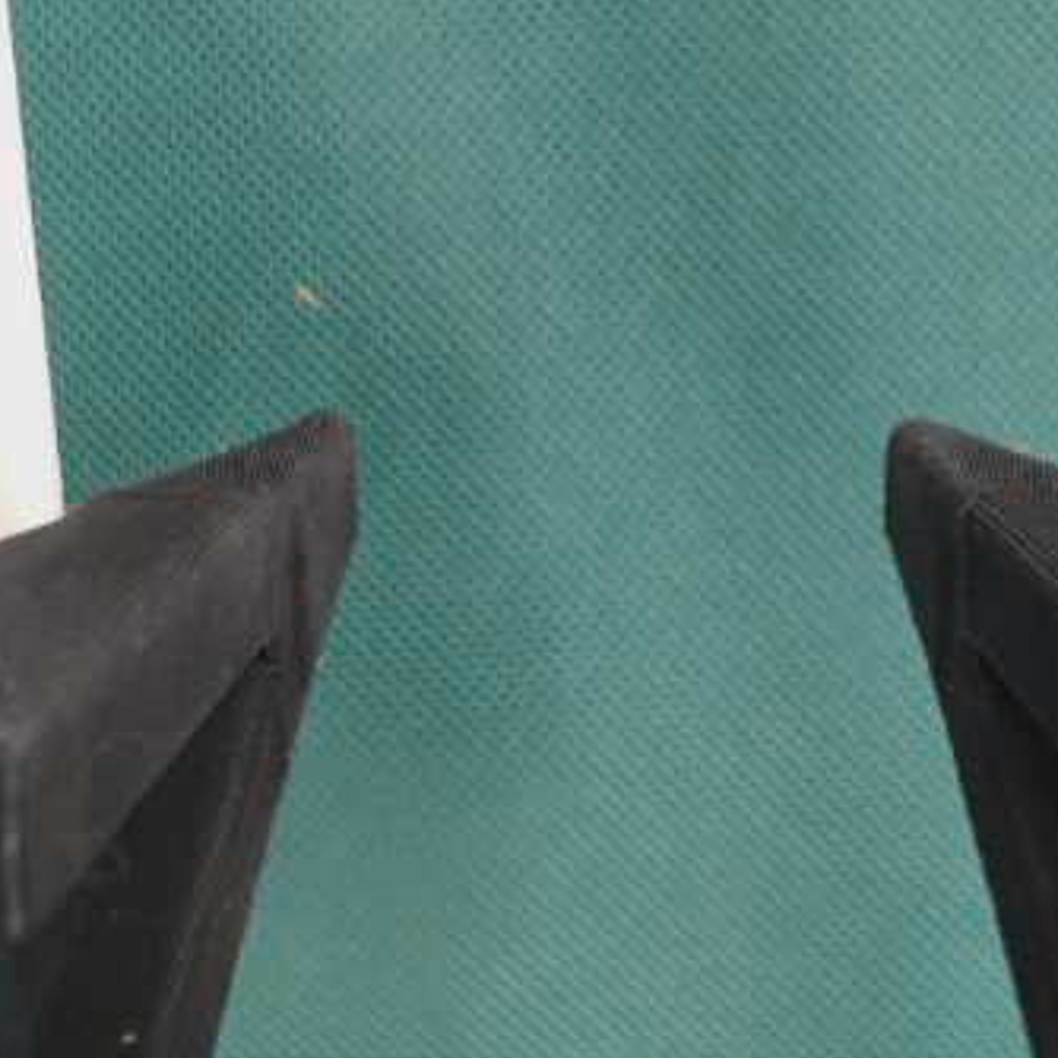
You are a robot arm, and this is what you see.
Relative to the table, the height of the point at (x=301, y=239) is 0.0 inches.
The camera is 8.2 inches above the table.
